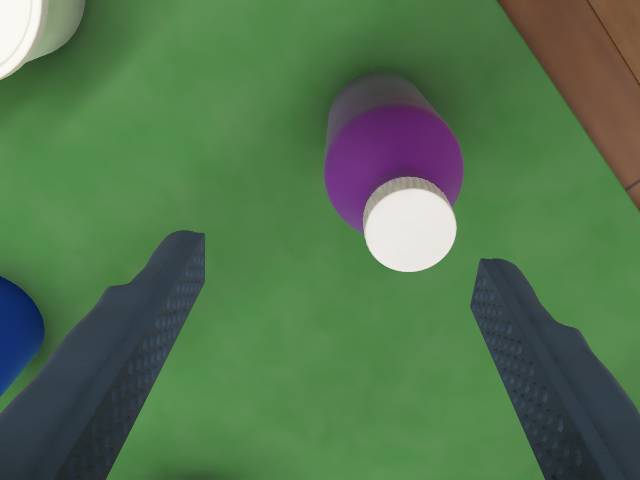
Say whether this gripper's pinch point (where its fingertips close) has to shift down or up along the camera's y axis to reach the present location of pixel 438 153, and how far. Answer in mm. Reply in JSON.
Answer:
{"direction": "up", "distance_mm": 51}

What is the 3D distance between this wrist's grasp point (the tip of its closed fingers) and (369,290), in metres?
0.32

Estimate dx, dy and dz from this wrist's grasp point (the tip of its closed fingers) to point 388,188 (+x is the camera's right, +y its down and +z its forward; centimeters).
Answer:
(2.2, -3.0, 6.0)

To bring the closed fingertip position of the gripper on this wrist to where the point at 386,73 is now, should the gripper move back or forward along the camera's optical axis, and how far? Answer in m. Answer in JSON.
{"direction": "forward", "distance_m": 0.232}

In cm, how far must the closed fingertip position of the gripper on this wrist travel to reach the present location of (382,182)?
8.2

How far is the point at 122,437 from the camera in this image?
4.16 inches

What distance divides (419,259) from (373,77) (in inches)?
7.54

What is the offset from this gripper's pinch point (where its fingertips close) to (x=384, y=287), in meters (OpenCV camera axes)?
(0.050, 0.032, 0.314)

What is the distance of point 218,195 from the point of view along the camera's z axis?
1.485 feet

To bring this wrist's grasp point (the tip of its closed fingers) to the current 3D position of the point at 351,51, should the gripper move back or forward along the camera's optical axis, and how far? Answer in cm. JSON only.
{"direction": "forward", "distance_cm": 23.7}

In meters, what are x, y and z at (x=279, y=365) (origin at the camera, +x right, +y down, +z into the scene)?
(-0.038, 0.117, 0.518)

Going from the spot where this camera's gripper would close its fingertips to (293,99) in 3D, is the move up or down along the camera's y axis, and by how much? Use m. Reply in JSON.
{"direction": "up", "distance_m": 0.115}

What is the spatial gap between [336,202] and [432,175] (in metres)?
0.06

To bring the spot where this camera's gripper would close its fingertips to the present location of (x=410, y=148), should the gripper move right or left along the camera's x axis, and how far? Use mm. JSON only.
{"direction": "right", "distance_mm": 37}

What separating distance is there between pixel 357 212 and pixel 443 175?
46mm

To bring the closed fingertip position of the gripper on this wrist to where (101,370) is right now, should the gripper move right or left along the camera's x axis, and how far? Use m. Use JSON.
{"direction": "left", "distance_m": 0.046}

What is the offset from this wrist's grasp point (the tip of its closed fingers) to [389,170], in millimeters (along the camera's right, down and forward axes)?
(26, -41, 89)

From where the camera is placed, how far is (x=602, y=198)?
0.44 meters

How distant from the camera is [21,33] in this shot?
1.078 ft

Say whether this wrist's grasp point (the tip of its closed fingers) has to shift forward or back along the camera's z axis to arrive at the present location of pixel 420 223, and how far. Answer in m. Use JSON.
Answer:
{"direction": "forward", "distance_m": 0.059}
